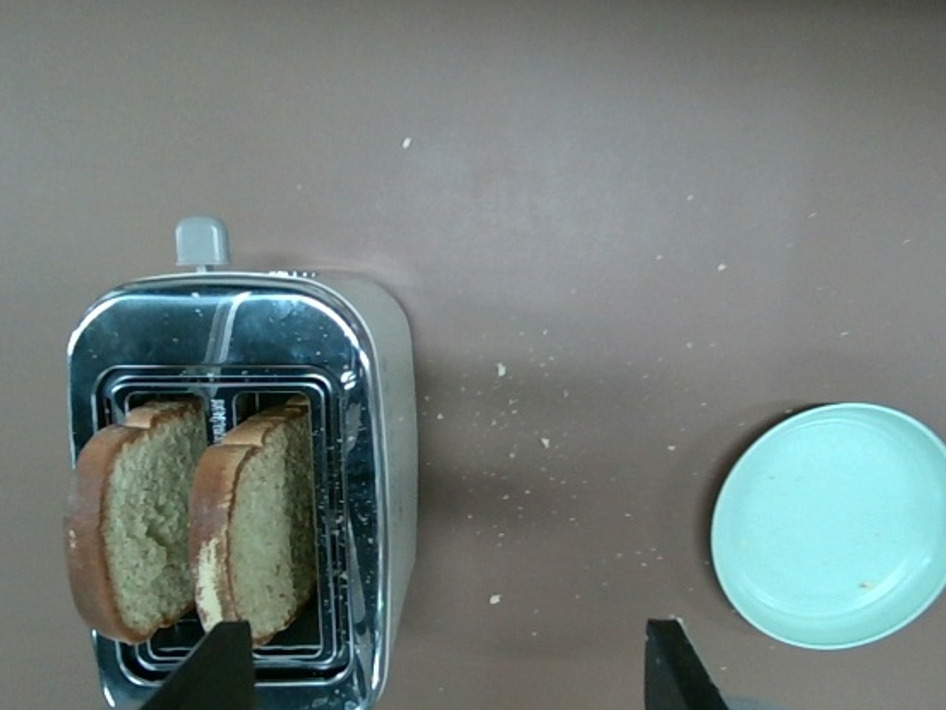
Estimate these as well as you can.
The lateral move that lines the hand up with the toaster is 10.8 centimetres left.
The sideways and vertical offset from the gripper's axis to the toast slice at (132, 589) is 15.2 centimetres left and 4.1 centimetres down.
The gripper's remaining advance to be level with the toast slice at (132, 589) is 12.7 centimetres.
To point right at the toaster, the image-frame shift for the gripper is up.
